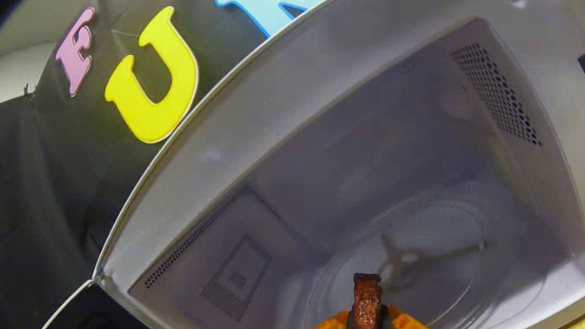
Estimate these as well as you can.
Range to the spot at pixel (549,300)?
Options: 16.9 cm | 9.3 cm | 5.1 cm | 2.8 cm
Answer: 9.3 cm
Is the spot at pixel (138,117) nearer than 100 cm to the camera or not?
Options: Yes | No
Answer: Yes
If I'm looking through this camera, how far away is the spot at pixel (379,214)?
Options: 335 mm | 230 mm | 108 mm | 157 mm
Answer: 335 mm
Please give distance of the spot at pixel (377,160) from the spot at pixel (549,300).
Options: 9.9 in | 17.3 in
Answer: 9.9 in
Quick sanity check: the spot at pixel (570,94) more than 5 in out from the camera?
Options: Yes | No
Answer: No
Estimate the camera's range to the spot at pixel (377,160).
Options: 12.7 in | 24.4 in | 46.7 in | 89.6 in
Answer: 12.7 in
